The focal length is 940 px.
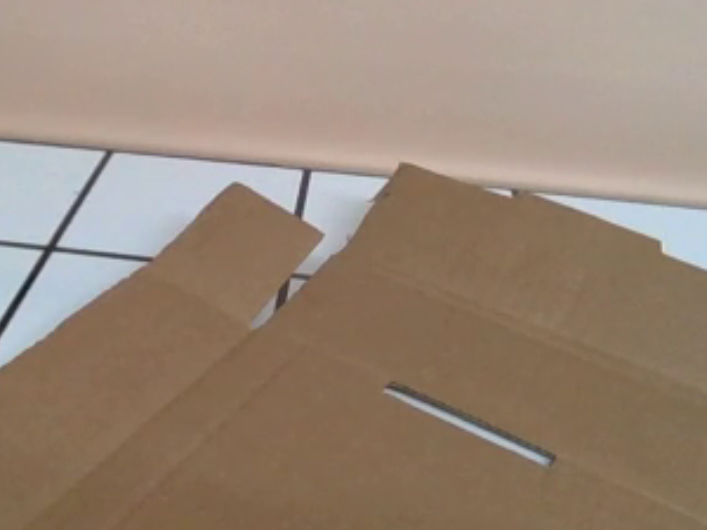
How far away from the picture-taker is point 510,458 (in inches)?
11.83

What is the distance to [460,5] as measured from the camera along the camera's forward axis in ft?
1.52

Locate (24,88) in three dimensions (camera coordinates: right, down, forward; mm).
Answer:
(-177, -96, 488)

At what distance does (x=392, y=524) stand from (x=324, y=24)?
0.914 feet

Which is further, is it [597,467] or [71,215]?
[71,215]

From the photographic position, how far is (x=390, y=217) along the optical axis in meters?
0.39

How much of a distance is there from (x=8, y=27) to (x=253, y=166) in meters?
0.15

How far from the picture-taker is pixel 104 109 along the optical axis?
1.615 ft

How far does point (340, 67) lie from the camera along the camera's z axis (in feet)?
1.57

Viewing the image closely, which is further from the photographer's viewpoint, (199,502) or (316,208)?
(316,208)

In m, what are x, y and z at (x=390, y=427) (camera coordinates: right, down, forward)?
(0.011, 0.053, 0.306)

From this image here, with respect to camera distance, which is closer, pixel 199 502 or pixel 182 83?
pixel 199 502

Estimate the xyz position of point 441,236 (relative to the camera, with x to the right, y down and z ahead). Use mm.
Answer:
(34, -11, 385)

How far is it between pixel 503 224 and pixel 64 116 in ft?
0.82

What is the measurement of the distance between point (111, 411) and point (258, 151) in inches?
9.14

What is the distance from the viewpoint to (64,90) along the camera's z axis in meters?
0.49

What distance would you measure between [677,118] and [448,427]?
0.817ft

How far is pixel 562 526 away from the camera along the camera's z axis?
0.909 ft

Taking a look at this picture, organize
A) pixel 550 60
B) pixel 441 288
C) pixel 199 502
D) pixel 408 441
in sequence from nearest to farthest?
pixel 199 502 < pixel 408 441 < pixel 441 288 < pixel 550 60

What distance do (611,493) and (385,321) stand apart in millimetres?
105

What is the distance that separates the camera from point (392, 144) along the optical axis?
1.628 feet

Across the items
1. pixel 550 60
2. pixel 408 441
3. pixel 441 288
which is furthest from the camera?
pixel 550 60

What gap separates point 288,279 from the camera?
1.220 ft
